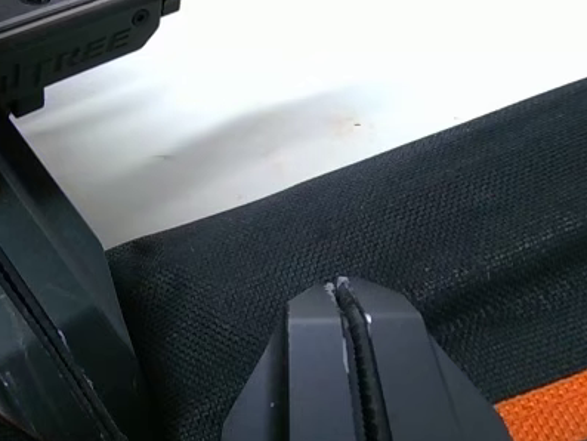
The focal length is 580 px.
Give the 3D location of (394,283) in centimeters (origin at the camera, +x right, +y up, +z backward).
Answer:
(1.9, -1.2, -11.3)

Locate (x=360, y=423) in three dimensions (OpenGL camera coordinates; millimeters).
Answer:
(7, -22, -62)

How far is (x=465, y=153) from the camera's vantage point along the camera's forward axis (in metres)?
0.14

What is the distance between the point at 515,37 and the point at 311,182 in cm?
9.3

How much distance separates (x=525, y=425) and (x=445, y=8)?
149 millimetres

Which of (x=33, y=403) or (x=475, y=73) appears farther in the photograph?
(x=475, y=73)

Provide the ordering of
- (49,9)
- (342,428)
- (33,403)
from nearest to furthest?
(342,428) < (33,403) < (49,9)

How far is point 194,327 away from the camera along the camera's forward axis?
0.357ft

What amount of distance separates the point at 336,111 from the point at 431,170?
0.147 ft

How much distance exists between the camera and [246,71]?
18.6 centimetres

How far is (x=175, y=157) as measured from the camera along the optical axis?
16.1 cm

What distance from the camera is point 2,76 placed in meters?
0.11

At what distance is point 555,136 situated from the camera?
138 mm

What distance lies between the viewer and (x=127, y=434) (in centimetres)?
8.6

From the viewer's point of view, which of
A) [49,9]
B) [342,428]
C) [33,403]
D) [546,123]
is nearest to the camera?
[342,428]

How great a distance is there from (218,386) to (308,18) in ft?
0.47

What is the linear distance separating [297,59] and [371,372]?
0.453ft

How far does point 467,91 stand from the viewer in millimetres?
168

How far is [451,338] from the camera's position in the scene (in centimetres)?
10.7

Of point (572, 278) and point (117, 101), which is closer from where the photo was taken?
point (572, 278)

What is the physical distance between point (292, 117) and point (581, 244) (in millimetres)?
86

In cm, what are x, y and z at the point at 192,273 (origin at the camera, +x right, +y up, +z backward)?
(-2.1, -1.1, -11.8)

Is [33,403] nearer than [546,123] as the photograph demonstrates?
Yes
